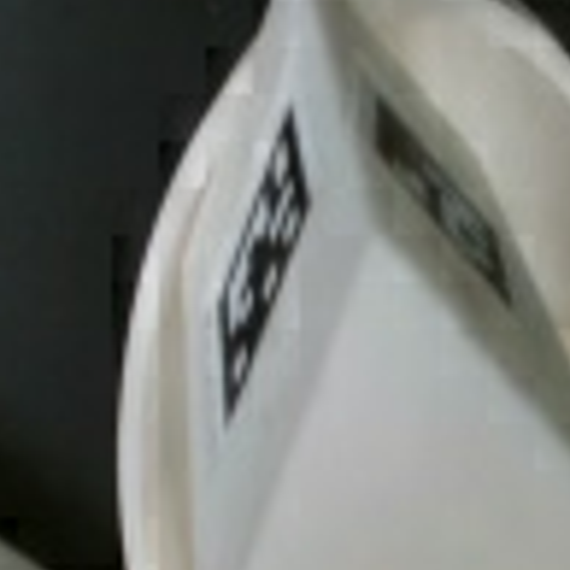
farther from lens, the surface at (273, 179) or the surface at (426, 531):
The surface at (273, 179)
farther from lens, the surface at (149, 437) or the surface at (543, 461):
The surface at (149, 437)
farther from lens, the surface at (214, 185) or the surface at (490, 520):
The surface at (214, 185)
